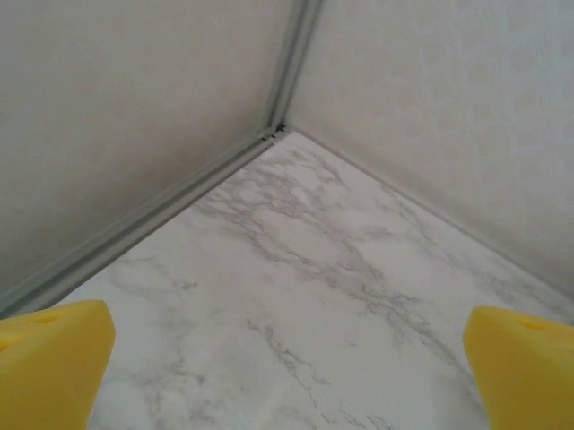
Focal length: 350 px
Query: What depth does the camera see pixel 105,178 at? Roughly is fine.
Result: 36 cm.
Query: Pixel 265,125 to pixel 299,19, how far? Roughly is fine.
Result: 18 cm.
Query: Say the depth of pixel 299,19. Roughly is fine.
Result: 50 cm.
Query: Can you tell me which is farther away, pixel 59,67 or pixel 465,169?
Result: Pixel 465,169.
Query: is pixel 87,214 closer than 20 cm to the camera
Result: No.
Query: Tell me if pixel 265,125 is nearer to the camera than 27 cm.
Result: No.
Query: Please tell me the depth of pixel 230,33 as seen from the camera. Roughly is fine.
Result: 40 cm.
